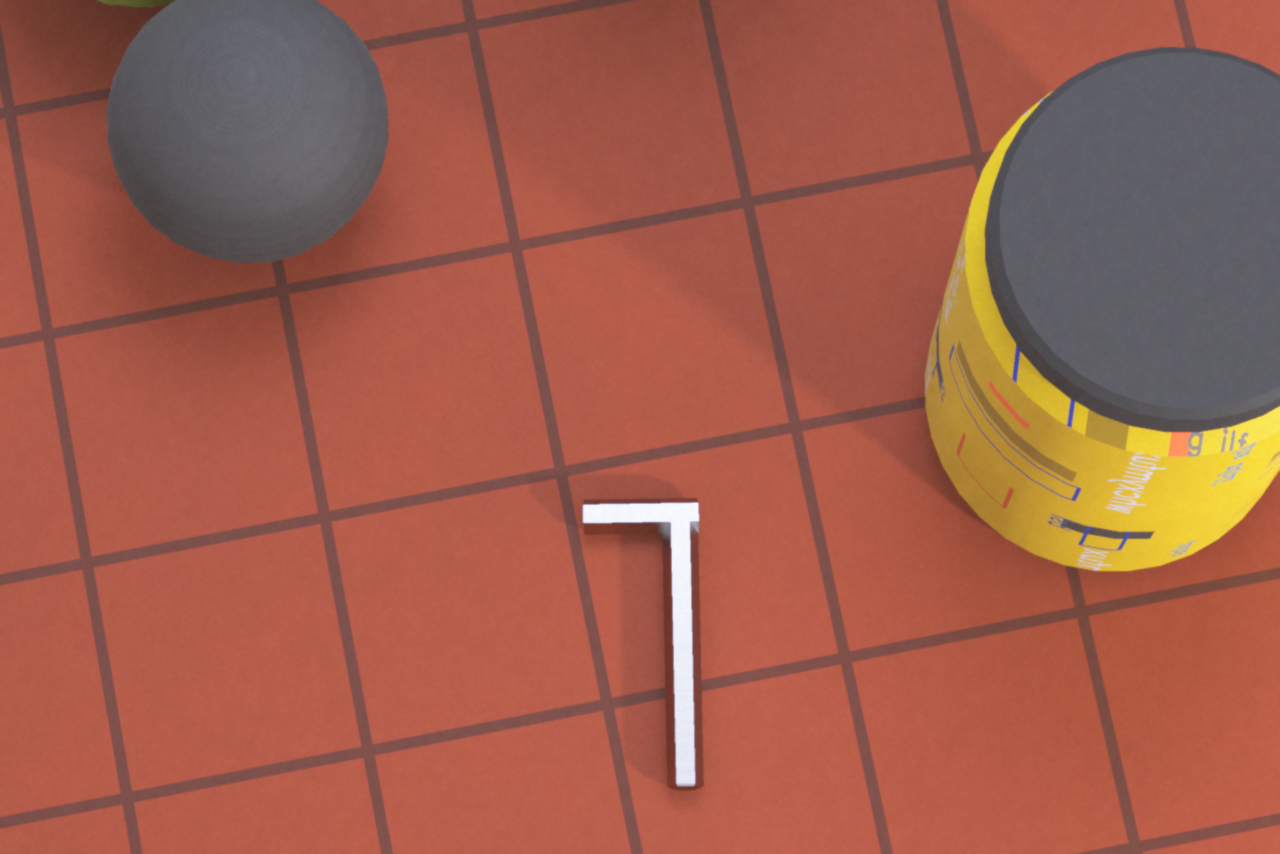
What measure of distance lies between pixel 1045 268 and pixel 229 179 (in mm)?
202

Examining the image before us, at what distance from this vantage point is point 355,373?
3.297ft

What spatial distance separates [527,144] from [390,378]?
6.8 cm

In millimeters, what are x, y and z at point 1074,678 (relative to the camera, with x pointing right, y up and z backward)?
(103, -60, -988)

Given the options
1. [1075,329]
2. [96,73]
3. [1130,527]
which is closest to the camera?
[1075,329]

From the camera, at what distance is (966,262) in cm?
88.4

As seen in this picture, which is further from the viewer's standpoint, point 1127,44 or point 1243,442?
point 1127,44

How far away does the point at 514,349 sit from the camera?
1.007 m

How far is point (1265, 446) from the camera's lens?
886 millimetres

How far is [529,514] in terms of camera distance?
997 millimetres

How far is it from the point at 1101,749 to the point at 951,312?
126mm

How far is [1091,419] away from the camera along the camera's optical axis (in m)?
0.873

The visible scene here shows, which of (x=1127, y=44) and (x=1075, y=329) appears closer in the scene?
(x=1075, y=329)

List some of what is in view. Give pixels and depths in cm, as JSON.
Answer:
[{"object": "jar", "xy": [1119, 314], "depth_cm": 86.1}]

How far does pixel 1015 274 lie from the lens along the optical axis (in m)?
0.863

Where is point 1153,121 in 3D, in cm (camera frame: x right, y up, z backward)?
(10.8, 6.4, -87.1)

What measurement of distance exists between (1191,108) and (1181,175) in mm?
15

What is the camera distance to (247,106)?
3.122 feet
